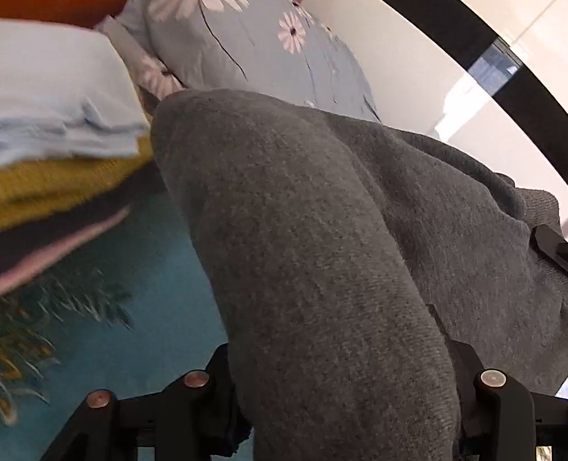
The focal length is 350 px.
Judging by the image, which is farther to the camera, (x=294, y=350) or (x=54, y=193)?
(x=54, y=193)

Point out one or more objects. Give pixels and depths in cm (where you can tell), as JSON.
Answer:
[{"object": "folded grey sweater", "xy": [325, 275], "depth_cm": 7.5}, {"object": "bed", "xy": [55, 416]}]

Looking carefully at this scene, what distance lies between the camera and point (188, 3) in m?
0.567

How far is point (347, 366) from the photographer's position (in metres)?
0.066

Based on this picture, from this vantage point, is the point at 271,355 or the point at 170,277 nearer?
the point at 271,355

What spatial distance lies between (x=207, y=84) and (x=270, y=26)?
304 millimetres

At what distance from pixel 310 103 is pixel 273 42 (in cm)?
26.6

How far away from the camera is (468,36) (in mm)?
1418

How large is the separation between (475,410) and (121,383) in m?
0.303

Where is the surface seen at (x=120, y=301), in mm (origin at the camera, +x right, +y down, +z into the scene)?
(-175, 74, 332)

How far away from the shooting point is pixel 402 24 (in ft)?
4.944

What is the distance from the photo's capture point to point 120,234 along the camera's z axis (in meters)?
0.392

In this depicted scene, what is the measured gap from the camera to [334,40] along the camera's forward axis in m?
1.279

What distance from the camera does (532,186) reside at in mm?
1620

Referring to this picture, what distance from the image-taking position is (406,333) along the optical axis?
0.069m

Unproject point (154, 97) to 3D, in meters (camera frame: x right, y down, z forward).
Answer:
(-0.255, -0.247, 0.597)

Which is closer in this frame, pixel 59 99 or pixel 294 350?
pixel 294 350

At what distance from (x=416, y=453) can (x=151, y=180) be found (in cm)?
37.9
